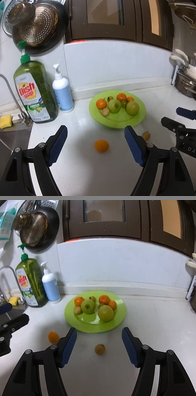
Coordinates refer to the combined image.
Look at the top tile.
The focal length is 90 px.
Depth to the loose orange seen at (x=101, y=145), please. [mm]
209 millimeters.
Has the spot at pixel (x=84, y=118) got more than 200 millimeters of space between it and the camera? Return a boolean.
True
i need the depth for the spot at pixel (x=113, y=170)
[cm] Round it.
17 centimeters.
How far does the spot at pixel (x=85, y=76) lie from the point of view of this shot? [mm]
390 millimeters.
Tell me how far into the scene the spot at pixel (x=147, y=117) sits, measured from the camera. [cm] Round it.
32 centimeters.
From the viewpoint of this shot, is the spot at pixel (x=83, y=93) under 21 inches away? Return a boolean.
True
